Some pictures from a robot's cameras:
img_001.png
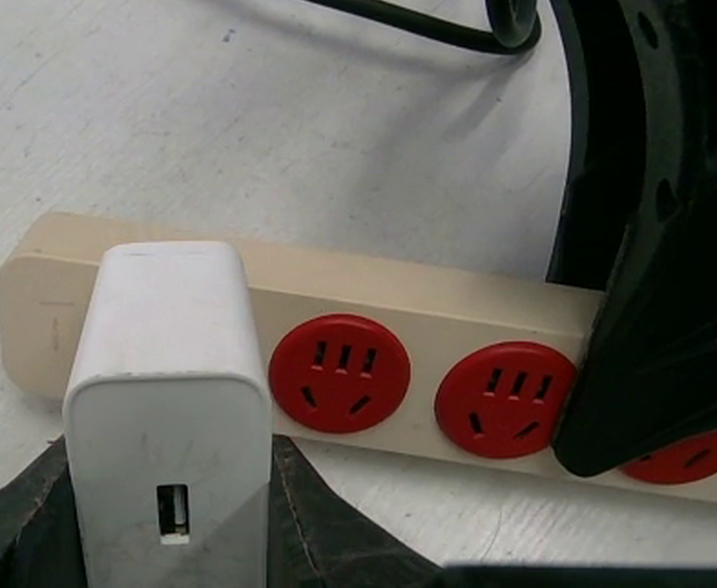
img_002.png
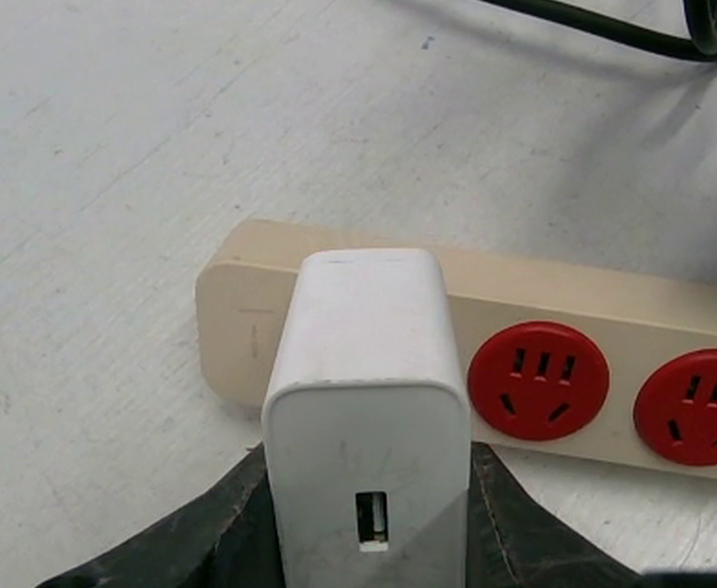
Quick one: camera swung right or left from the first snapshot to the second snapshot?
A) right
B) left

B

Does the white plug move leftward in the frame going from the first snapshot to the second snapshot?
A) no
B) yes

A

